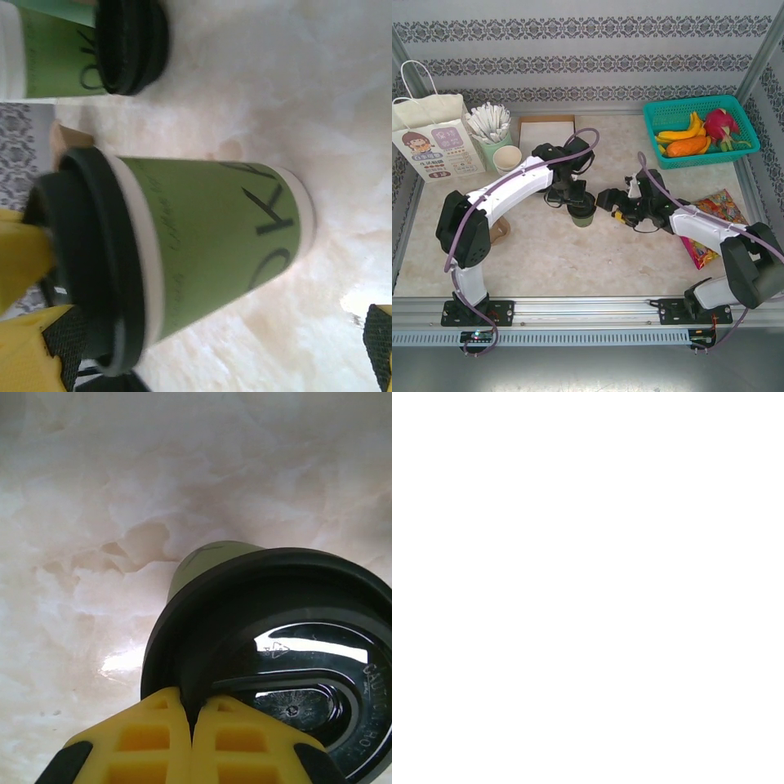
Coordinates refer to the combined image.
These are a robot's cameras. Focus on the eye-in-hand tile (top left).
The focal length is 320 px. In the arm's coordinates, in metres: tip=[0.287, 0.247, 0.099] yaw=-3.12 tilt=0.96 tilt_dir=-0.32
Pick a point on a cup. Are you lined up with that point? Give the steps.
Cup: pixel (207, 237)
Where the gripper would land if lowered straight down: (379, 256)
Error right in the picture: about -0.026 m
Error up in the picture: about 0.017 m
Picture right, in the arm's axes = (cos(yaw), sin(yaw)) = (cos(-3.12), sin(-3.12)) = (-1.000, -0.022)
Picture up, in the arm's axes = (-sin(yaw), cos(yaw)) = (0.022, -1.000)
Move = error right * picture right + error up * picture up = -0.026 * (-1.000, -0.022) + 0.017 * (0.022, -1.000) = (0.026, -0.016) m
Goal = tip + move = (0.287, 0.247) + (0.026, -0.016) = (0.313, 0.231) m
Distance to move = sqrt(0.026^2 + (-0.016)^2) = 0.031 m
Lined up (within 0.02 m)? 0.031 >= 0.02, so no
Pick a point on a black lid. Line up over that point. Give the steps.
Black lid: pixel (129, 47)
Where the gripper would land if lowered straight down: (379, 256)
Error right in the picture: about -0.174 m
Error up in the picture: about 0.122 m
Picture right, in the arm's axes = (cos(yaw), sin(yaw)) = (cos(-3.12), sin(-3.12)) = (-1.000, -0.022)
Picture up, in the arm's axes = (-sin(yaw), cos(yaw)) = (0.022, -1.000)
Move = error right * picture right + error up * picture up = -0.174 * (-1.000, -0.022) + 0.122 * (0.022, -1.000) = (0.177, -0.118) m
Goal = tip + move = (0.287, 0.247) + (0.177, -0.118) = (0.464, 0.129) m
Distance to move = sqrt(0.177^2 + (-0.118)^2) = 0.213 m
Lined up already (within 0.02 m)? 0.213 >= 0.02, so no
